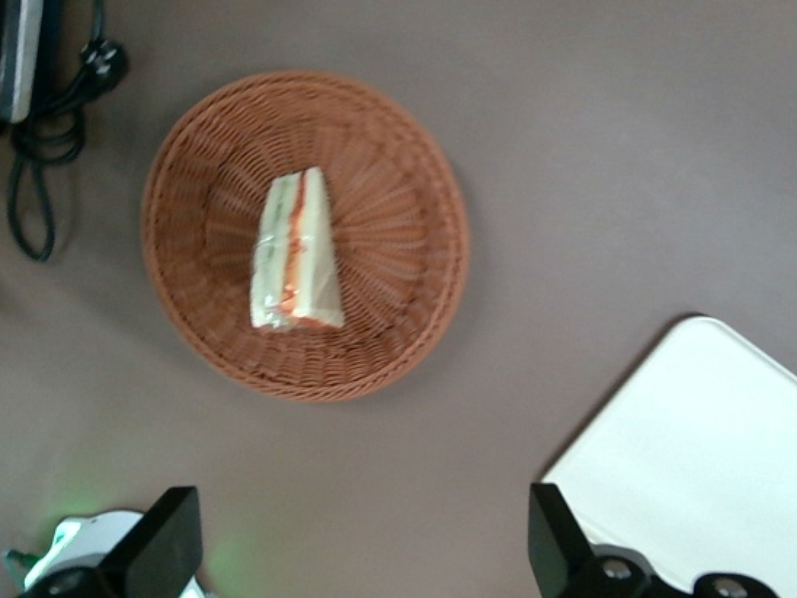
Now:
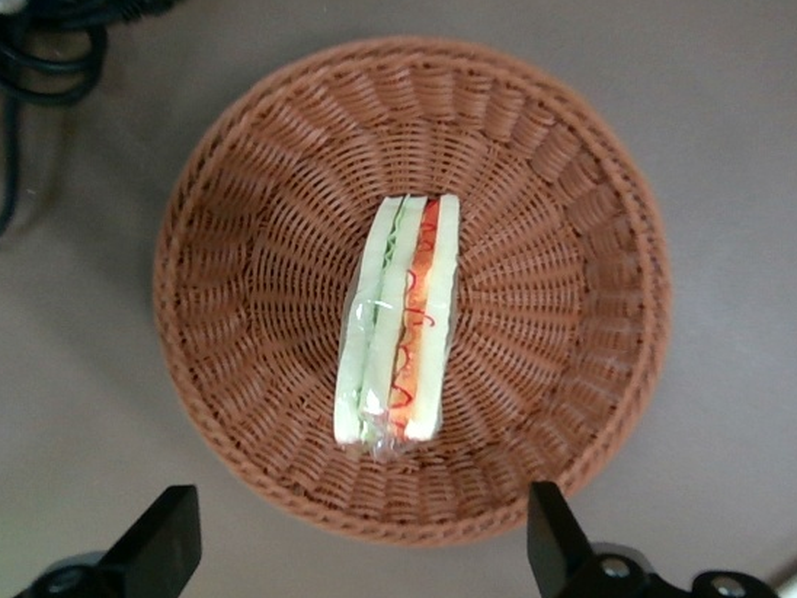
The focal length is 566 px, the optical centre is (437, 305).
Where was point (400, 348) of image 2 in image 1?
[287, 269]
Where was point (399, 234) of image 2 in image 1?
[284, 200]
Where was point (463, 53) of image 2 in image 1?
[292, 77]
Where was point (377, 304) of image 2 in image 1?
[271, 245]
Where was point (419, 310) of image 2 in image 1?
[296, 244]
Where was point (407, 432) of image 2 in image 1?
[294, 313]
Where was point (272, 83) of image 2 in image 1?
[183, 122]
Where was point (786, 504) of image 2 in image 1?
[605, 331]
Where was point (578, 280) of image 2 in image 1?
[417, 204]
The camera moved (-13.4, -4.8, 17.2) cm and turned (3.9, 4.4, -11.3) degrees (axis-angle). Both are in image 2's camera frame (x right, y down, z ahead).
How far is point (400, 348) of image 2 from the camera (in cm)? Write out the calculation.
Match in image 1: (287, 269)
Lens distortion: small
Without the rotation = (287, 269) rotated by (-3.9, -4.4, 11.3) degrees = (247, 273)
Disparity in x = 247 − 400 = -153 px
Pixels from centre = 247 − 437 = -190 px
Depth = (focal length × move right − pixels from centre × move ahead) / disparity = (566 × (-13.4) − (-190) × 17.2) / (-153) = (-7584.4 − (-3268)) / (-153) = -4316.4 / (-153) = 28.2 cm
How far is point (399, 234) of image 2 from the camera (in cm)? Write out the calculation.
Match in image 1: (284, 200)
Lens distortion: small
Without the rotation = (284, 200) rotated by (-3.9, -4.4, 11.3) degrees = (259, 205)
Disparity in x = 259 − 399 = -140 px
Pixels from centre = 259 − 437 = -178 px
Depth = (focal length × move right − pixels from centre × move ahead) / disparity = (566 × (-13.4) − (-178) × 17.2) / (-140) = (-7584.4 − (-3061.6)) / (-140) = -4522.8 / (-140) = 32.3 cm
